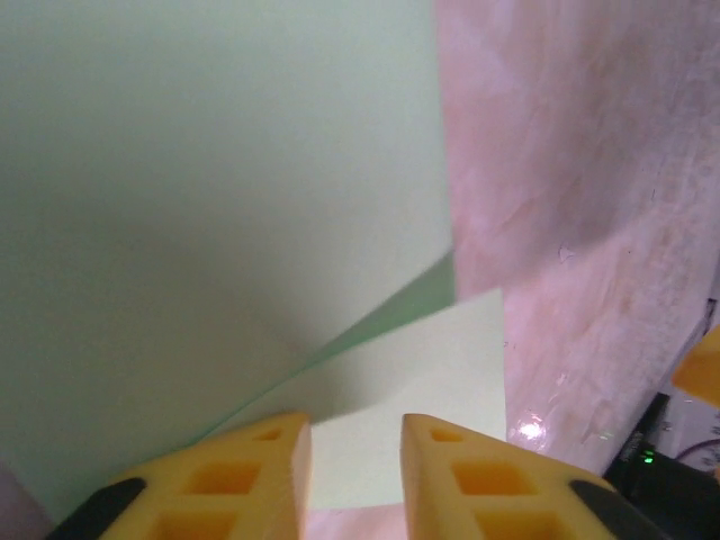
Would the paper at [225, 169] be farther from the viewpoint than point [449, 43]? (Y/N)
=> N
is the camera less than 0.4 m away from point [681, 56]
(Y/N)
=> Y
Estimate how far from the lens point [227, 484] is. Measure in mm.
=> 73 mm.
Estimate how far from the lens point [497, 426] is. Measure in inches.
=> The depth is 6.9 in.
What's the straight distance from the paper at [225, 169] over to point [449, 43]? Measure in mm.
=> Approximately 63 mm.
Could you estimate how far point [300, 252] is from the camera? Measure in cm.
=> I'd estimate 8.6 cm.
